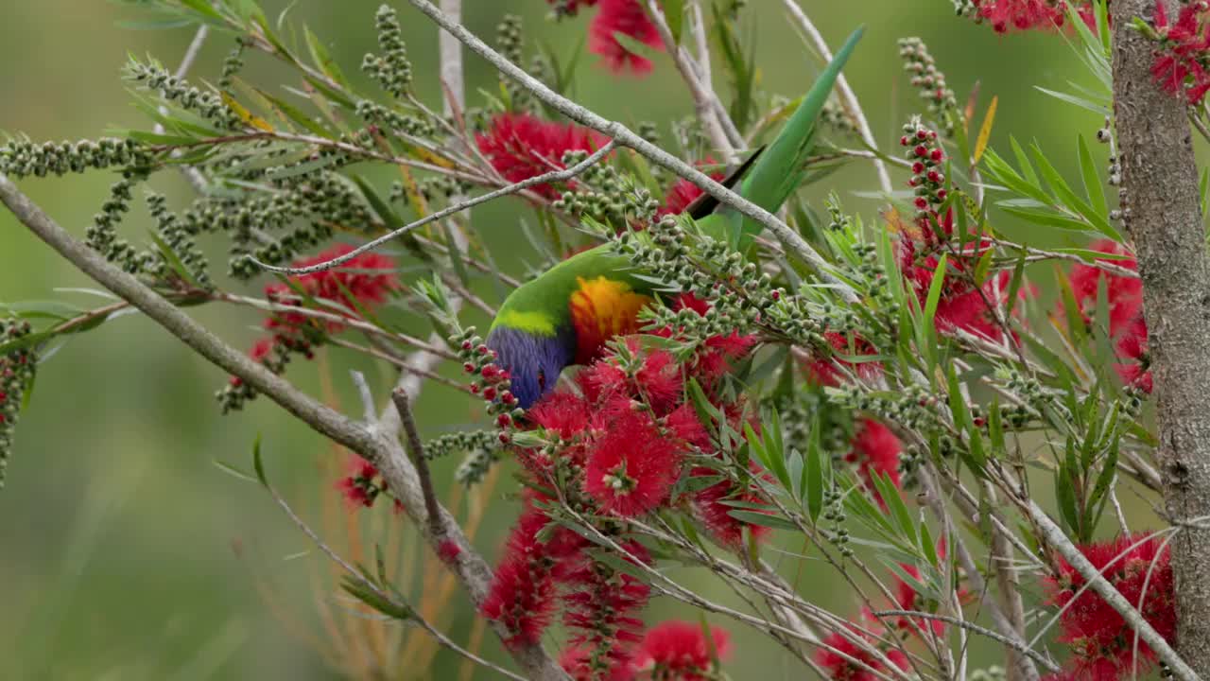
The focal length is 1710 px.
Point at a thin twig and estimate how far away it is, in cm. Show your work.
Position in the image: (452, 211)
Edges: (267, 270), (613, 146)
Size in the image = sqrt((613 - 267)^2 + (270 - 146)^2) = 368 px
True size ≈ 17.5 cm
Distance from the camera = focal length * true size / size in the image = 1710 * 17.5 / 368 = 81.3 cm
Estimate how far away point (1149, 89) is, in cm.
80.7
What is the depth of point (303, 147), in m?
1.131
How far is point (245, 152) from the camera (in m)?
1.121
